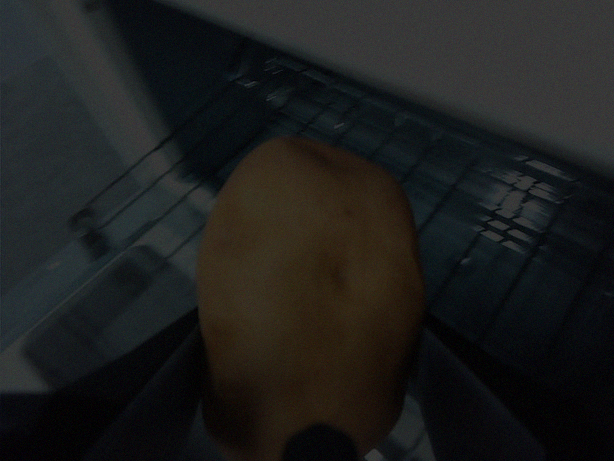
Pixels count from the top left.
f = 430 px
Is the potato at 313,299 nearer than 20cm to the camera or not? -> yes
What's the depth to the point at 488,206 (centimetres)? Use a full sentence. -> As far as I can tell, the point at 488,206 is 27.4cm from the camera.
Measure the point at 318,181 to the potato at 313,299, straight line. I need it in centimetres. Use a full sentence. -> Taking depth into account, the point at 318,181 and the potato at 313,299 are 2.6cm apart.
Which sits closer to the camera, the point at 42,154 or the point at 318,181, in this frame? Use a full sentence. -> Of the point at 42,154 and the point at 318,181, nearest the camera position is the point at 318,181.
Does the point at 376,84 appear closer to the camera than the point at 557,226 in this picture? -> yes
